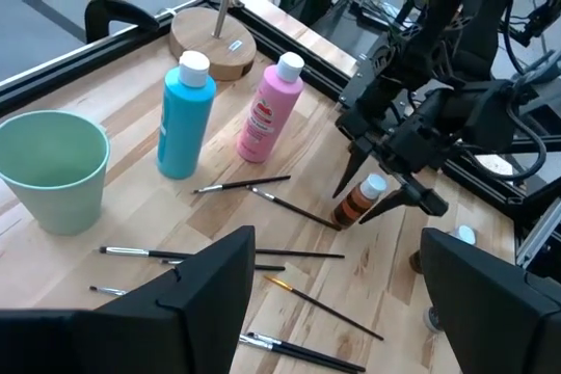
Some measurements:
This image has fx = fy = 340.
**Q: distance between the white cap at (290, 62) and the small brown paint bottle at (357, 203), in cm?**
19.1 centimetres

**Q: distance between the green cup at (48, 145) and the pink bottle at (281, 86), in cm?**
23.7 centimetres

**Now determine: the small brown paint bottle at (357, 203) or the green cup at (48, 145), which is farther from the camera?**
the small brown paint bottle

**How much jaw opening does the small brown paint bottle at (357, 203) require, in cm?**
3.3 centimetres

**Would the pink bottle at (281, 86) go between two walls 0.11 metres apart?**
yes

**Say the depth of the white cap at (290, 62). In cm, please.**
37.7 centimetres

